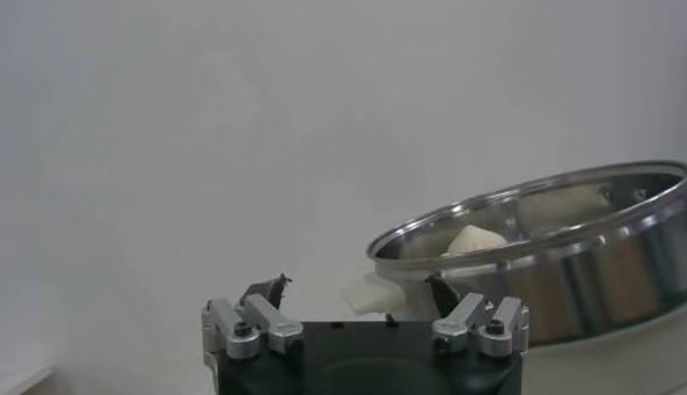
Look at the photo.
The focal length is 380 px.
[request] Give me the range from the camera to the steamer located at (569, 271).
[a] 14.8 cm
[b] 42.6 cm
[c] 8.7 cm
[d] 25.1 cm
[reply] [d] 25.1 cm
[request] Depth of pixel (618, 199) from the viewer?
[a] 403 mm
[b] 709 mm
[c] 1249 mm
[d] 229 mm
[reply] [a] 403 mm
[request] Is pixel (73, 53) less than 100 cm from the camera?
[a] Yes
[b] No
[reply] [a] Yes
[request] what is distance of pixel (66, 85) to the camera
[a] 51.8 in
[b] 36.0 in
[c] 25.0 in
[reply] [c] 25.0 in
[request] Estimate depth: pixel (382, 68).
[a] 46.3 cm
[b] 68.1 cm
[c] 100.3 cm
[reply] [b] 68.1 cm
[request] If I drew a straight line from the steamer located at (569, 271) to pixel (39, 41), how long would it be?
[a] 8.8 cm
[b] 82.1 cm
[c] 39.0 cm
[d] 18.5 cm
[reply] [b] 82.1 cm
